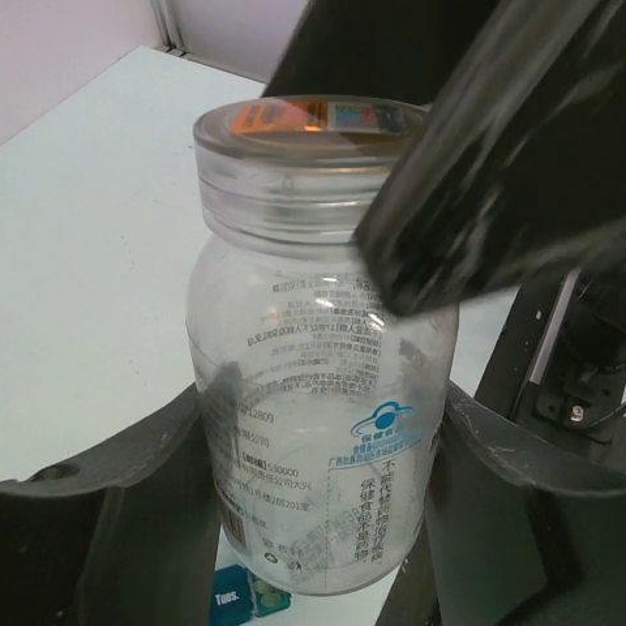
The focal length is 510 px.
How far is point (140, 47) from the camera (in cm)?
82.6
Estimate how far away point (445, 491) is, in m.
0.103
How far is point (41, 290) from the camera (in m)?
0.562
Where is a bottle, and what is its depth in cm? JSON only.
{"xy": [321, 387], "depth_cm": 8.5}
